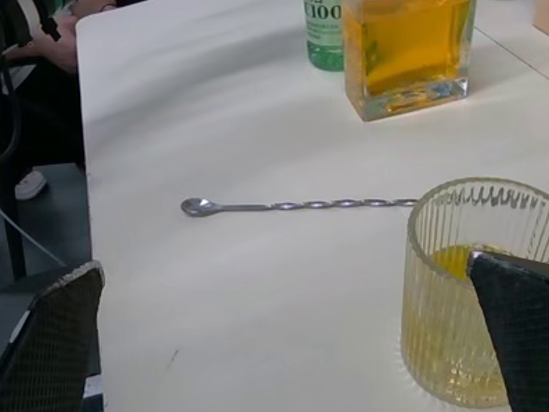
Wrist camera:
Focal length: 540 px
How far does the camera sit from the spot at x=407, y=143?
Options: 7.9 inches | 17.1 inches
Answer:
17.1 inches
Guess how far the spot at x=267, y=169 is from the lens.
Options: 16.9 inches | 36.9 inches
Answer:
16.9 inches
camera to the spot at x=185, y=130 distance pls
Options: 35.0 inches | 19.0 inches
Answer:
19.0 inches
Which is at a greater distance from the camera, the spot at x=96, y=89 or the spot at x=241, y=201?
Options: the spot at x=241, y=201 | the spot at x=96, y=89
Answer:
the spot at x=96, y=89
